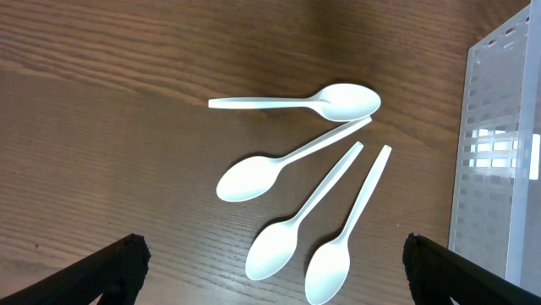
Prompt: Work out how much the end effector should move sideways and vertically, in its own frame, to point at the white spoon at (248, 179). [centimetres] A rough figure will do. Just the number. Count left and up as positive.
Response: 2, -7

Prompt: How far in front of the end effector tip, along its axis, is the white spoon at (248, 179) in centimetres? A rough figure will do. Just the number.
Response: 16

